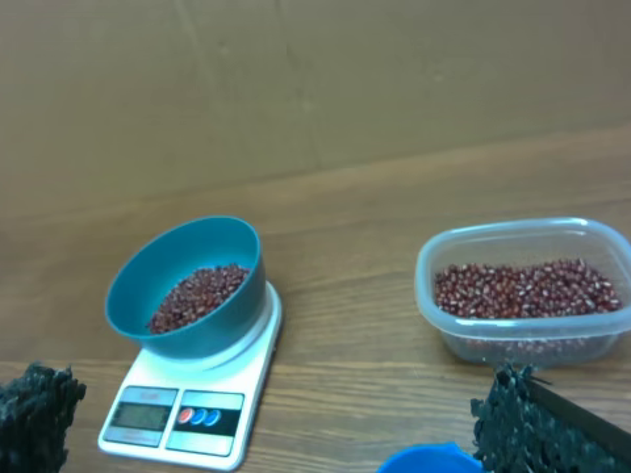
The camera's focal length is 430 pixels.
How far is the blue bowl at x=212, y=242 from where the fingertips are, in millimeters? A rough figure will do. About 413 millimeters.
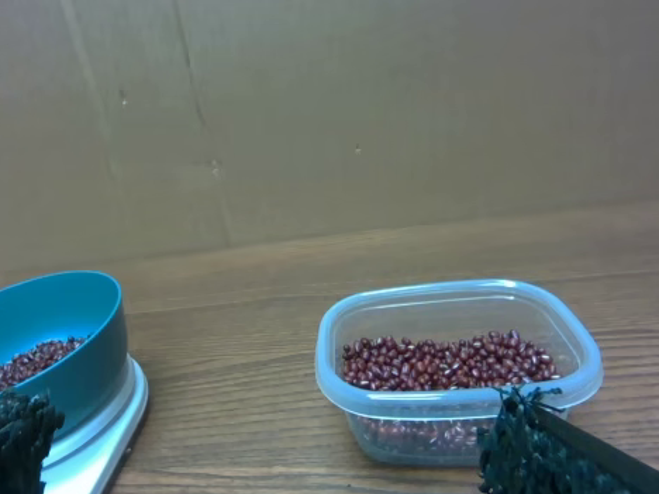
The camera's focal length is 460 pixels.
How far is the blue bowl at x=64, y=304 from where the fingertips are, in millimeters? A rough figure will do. About 366 millimeters.
